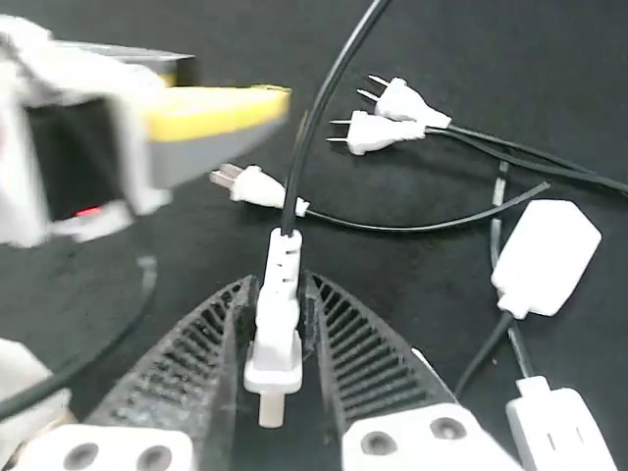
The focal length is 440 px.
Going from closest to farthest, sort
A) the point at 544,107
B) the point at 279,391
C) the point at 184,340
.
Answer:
the point at 184,340 < the point at 279,391 < the point at 544,107

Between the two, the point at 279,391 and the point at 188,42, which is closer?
the point at 279,391

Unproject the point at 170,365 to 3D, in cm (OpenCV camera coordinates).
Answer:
(-2.9, 2.9, 9.4)

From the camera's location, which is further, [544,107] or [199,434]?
[544,107]

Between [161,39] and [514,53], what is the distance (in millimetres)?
232

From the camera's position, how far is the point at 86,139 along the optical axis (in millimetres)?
124

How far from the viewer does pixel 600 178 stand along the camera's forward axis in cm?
23.5

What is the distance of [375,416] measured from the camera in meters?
0.082

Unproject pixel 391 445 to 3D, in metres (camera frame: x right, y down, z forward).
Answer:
(0.014, 0.037, 0.076)

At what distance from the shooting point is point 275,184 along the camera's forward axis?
0.246m

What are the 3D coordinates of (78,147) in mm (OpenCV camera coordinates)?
(-64, -23, 124)

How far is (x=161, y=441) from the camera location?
2.88 inches

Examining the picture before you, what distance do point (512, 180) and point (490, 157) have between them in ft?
0.058

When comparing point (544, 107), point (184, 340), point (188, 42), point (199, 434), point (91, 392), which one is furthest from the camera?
point (188, 42)

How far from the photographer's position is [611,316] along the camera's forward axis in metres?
0.212

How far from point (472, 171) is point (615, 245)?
0.259ft

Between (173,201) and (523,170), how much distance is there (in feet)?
0.648

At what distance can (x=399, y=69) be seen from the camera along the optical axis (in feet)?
0.913

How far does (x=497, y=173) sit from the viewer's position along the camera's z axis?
24.6 centimetres

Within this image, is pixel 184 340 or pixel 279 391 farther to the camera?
pixel 279 391

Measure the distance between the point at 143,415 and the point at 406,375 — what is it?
0.168 feet

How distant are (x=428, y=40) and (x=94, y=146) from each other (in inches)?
9.07

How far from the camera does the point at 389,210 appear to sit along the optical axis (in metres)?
0.244
